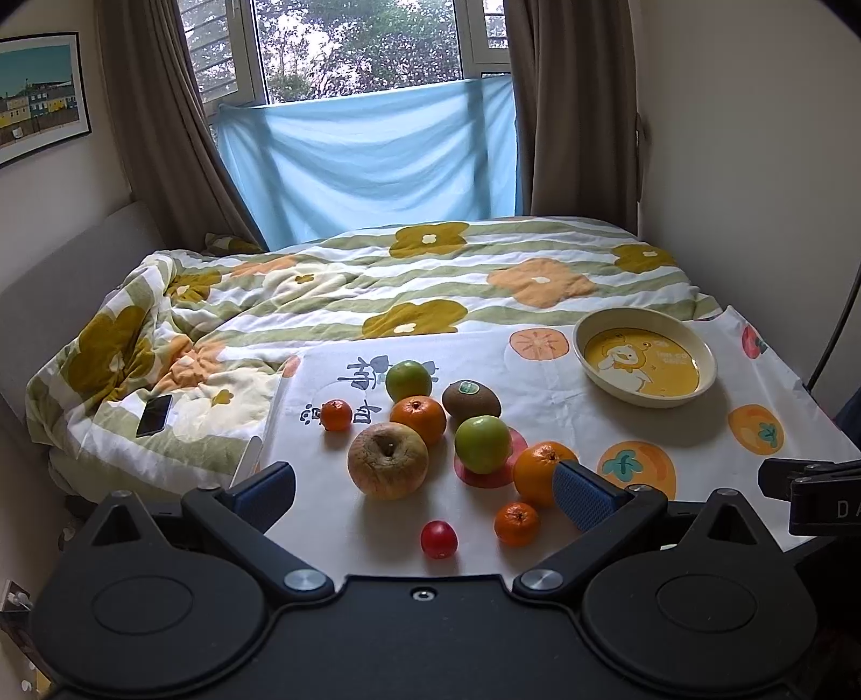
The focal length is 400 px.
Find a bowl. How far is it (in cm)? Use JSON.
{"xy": [641, 356], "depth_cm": 48.0}
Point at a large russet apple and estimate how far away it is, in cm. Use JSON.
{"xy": [387, 457], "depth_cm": 34.0}
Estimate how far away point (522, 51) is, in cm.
113.7
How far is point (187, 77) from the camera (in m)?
1.099
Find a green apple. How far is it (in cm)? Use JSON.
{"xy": [482, 438], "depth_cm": 36.1}
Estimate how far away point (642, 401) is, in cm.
39.3
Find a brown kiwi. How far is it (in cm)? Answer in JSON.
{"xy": [464, 399], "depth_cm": 41.9}
